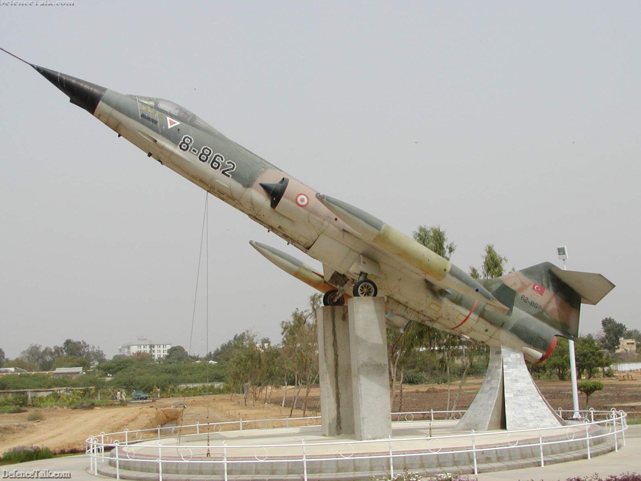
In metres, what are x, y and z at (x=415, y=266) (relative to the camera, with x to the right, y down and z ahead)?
(2.23, 0.62, 14.88)

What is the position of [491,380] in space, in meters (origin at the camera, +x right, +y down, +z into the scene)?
(4.77, 3.92, 17.62)

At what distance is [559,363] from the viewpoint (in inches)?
2532

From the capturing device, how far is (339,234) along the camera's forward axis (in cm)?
1561

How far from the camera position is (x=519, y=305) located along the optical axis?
17.5m

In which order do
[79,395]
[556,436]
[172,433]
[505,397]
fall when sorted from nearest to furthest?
[556,436]
[505,397]
[172,433]
[79,395]

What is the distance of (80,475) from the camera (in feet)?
45.3

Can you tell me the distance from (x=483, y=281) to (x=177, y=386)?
6203 centimetres

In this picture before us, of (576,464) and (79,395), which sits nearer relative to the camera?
(576,464)

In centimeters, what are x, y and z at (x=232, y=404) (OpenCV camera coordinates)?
(-827, 1544, 5948)

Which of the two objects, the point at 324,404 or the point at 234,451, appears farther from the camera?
the point at 324,404

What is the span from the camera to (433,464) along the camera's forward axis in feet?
39.6

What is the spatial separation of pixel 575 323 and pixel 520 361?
197 centimetres

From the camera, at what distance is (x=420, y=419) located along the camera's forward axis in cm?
2818

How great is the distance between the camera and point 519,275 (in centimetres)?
1770

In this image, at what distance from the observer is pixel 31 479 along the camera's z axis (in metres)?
13.1

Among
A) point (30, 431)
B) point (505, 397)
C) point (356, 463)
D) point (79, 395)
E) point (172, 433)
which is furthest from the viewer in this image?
point (79, 395)

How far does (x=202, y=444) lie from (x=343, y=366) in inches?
166

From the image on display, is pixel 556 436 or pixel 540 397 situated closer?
pixel 556 436

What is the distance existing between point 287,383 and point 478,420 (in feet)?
120

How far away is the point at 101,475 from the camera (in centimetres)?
1383

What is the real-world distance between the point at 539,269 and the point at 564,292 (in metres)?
0.98

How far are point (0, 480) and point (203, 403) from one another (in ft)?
157
